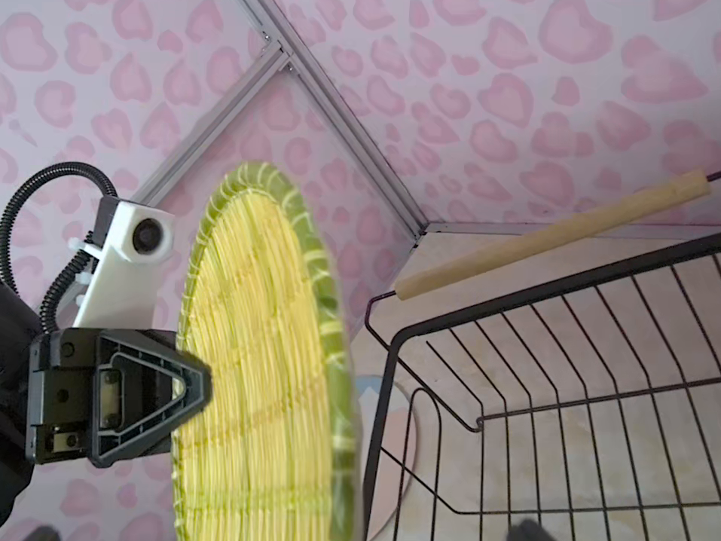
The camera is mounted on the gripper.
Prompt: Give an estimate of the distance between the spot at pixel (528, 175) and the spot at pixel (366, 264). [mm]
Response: 328 millimetres.

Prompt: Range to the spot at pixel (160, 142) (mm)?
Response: 717 millimetres.

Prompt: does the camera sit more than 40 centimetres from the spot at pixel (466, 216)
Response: Yes.

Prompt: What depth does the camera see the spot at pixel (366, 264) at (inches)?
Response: 37.8 inches.

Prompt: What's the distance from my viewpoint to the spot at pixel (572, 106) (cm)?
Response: 62.3 centimetres.

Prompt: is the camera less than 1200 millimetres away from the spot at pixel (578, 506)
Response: Yes.

